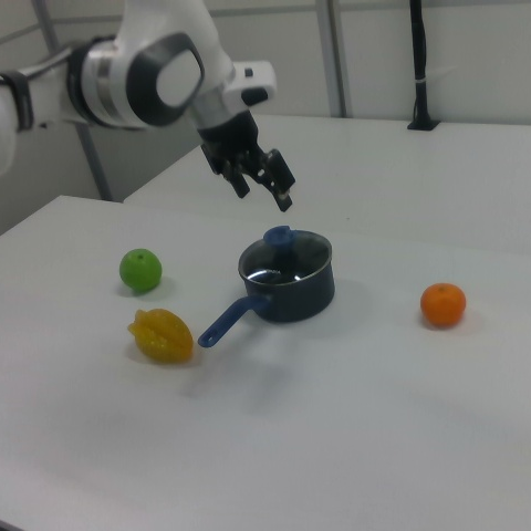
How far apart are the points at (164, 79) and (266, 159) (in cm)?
19.7
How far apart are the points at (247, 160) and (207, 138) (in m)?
0.065
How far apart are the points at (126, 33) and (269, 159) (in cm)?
24.1
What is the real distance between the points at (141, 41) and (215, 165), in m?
0.279
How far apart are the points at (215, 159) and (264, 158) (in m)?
0.125
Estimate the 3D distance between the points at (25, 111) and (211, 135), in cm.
23.3
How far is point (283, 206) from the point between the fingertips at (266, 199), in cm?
5.0
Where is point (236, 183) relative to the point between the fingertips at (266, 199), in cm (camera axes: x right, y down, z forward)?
-4.6, -2.6, 0.5
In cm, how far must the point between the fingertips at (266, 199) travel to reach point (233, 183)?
5.5
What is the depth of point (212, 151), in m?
0.913
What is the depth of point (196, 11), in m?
0.788
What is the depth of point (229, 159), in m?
0.953
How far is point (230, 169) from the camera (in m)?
0.972
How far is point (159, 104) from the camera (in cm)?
75.1
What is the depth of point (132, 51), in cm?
74.1
